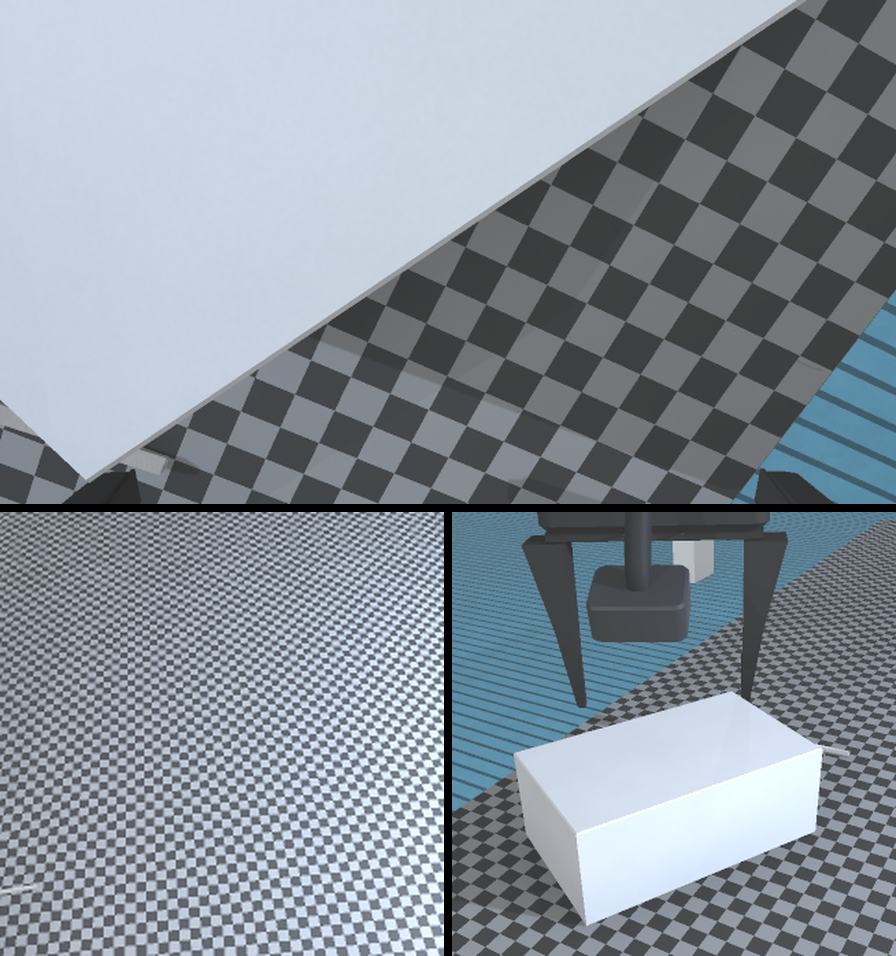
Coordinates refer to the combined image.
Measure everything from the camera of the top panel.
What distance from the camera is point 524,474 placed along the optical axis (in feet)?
0.48

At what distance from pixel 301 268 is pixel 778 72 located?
103 mm

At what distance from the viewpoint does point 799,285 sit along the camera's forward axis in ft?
0.43

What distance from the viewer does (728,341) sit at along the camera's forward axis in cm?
13.5

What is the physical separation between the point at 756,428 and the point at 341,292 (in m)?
0.12

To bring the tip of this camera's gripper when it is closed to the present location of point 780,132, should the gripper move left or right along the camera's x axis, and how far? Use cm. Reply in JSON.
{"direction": "right", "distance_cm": 6.8}

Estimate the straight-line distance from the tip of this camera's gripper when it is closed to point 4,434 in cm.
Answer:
11.7

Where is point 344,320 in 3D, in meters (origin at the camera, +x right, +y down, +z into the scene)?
(-0.024, 0.016, 0.134)

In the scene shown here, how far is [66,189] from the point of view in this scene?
66 mm

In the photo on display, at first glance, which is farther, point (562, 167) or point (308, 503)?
point (308, 503)

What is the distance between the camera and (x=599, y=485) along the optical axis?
0.484 feet

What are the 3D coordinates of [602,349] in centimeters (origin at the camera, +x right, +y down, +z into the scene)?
(3.6, 2.3, 13.6)

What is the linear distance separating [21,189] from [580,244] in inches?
3.89

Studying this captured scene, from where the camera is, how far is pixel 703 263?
0.13 m

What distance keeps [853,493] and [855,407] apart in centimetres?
16.1

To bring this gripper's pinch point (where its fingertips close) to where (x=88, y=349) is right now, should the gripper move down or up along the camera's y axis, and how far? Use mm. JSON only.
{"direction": "up", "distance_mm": 29}

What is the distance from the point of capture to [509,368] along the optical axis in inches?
5.42

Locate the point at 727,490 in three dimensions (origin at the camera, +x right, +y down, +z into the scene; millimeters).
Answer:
(70, 60, 148)

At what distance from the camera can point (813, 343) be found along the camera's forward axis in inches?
5.31

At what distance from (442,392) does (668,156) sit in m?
0.07

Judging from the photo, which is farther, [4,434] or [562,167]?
[4,434]

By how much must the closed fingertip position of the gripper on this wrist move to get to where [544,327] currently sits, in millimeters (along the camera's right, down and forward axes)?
(22, -24, 31)

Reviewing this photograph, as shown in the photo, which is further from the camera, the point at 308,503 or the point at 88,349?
the point at 308,503

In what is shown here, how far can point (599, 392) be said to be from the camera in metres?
0.14

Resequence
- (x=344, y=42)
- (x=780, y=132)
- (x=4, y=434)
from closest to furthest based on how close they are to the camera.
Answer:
(x=344, y=42)
(x=780, y=132)
(x=4, y=434)

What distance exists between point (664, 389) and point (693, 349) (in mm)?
12

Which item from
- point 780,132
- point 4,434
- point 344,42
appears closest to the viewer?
point 344,42
